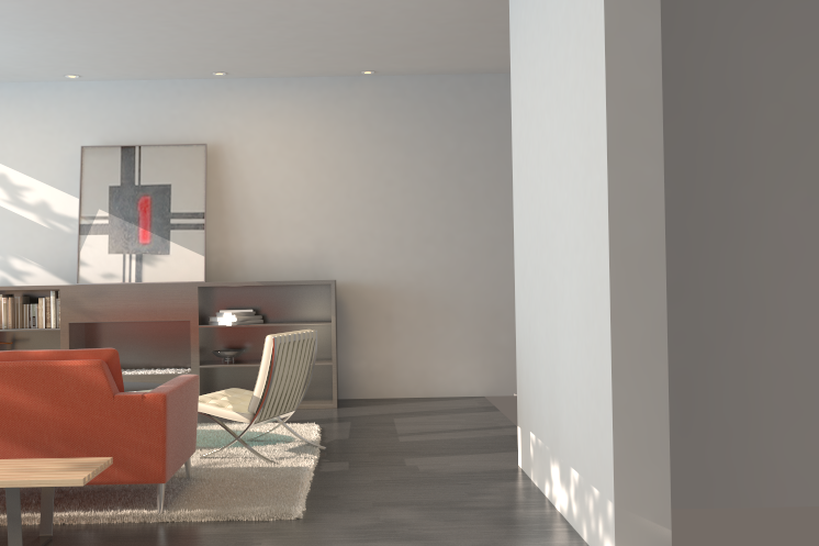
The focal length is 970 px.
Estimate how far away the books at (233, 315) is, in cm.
901.6
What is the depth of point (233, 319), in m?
8.997
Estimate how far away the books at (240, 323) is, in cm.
901.5
